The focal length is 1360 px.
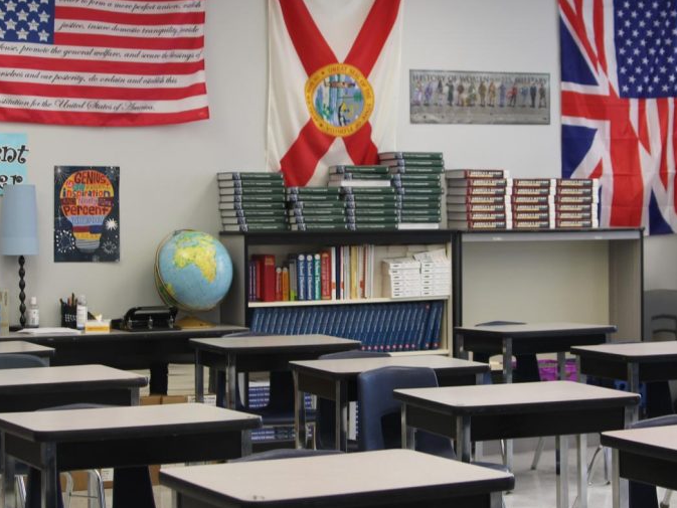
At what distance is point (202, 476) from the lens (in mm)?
3286

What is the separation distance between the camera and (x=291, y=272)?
7758 mm

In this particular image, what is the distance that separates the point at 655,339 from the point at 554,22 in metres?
2.18

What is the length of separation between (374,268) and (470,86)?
1.42m

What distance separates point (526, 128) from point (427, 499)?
5.84 metres

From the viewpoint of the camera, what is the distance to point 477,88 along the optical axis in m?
8.59

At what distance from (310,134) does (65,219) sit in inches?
60.3

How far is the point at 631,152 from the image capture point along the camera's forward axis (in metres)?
9.06

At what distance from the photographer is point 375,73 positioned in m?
8.26

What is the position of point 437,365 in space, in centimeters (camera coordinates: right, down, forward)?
(42, 47, 572)

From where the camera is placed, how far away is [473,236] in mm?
8191

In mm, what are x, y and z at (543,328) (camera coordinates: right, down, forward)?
(1077, 391, 7096)

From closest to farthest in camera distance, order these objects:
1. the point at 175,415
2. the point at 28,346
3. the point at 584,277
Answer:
the point at 175,415
the point at 28,346
the point at 584,277

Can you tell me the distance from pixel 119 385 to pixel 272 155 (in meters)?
3.04

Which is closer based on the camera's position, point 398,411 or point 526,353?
point 398,411

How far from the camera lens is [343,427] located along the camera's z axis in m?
5.29

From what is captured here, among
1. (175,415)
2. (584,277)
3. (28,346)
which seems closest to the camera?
(175,415)

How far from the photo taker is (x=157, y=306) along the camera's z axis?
7.44 meters

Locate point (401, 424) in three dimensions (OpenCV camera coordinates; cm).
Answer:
(23, 61, 490)

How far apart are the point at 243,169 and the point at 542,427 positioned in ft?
11.8

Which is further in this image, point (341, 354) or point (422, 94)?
point (422, 94)

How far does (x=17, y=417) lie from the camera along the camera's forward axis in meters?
4.27

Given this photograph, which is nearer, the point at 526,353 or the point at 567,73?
the point at 526,353
